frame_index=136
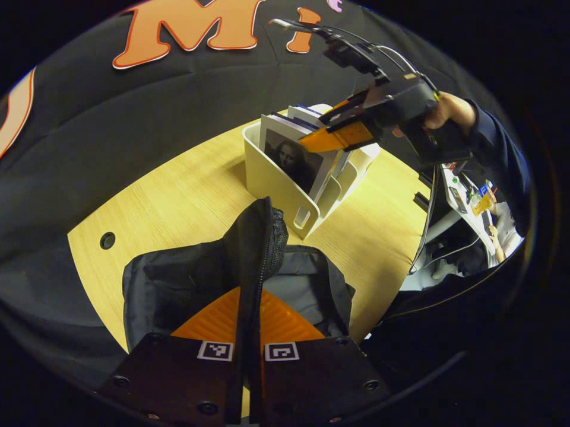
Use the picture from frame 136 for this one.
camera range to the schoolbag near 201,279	28.1 cm.
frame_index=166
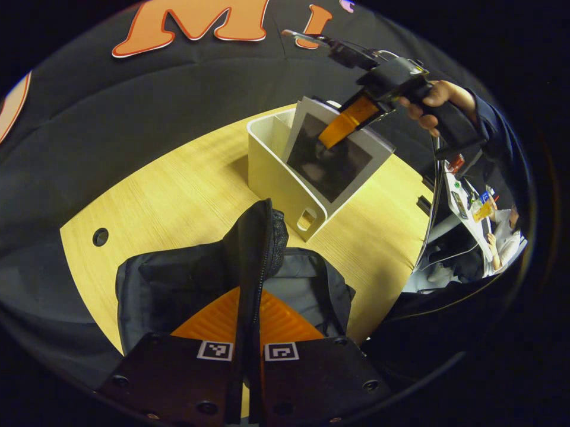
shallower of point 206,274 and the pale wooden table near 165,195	Point 206,274.
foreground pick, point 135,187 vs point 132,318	Point 132,318.
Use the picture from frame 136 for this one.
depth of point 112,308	24.0 cm.
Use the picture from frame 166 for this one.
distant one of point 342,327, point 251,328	Point 342,327.
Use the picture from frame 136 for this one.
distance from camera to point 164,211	40.4 cm.
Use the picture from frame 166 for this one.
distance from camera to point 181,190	41.1 cm.
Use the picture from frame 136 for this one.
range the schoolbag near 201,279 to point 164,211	24.3 cm.
